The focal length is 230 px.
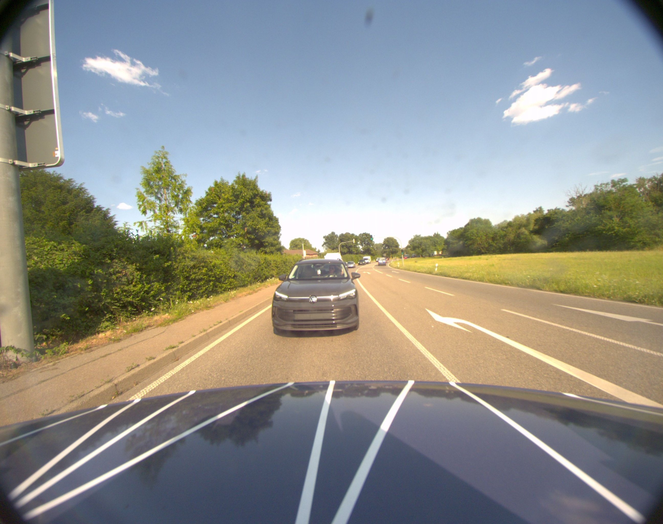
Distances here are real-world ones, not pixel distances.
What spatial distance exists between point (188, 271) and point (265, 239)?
14.1 metres

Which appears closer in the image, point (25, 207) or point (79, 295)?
point (79, 295)

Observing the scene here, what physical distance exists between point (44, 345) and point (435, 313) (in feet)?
29.0

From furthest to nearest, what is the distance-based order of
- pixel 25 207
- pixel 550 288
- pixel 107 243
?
pixel 25 207 > pixel 550 288 > pixel 107 243

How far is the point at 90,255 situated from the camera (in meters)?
5.41

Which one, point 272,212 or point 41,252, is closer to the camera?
point 41,252

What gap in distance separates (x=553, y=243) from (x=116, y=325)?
90.7 meters

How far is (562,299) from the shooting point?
8.33m

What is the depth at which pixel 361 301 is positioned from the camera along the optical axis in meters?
9.52

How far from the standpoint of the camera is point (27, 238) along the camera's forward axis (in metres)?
11.5

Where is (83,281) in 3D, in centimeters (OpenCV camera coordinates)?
(-527, 35, 493)

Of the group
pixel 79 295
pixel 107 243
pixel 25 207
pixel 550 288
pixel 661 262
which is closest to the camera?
pixel 79 295

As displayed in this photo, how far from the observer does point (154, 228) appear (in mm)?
14057

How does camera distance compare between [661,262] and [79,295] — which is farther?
[661,262]

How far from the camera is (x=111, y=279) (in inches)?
218

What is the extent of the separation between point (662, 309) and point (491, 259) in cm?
2831

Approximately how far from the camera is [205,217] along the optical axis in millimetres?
24759

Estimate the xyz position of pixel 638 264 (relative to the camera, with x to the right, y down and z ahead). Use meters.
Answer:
(20.09, 0.01, 15.29)

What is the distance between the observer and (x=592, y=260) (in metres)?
19.8

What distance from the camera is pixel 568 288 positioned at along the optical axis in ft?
29.5

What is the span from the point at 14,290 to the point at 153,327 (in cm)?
264

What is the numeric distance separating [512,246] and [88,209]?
98.8m

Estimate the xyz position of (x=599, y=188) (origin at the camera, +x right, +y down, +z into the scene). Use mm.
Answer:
(51309, -14672, 44794)
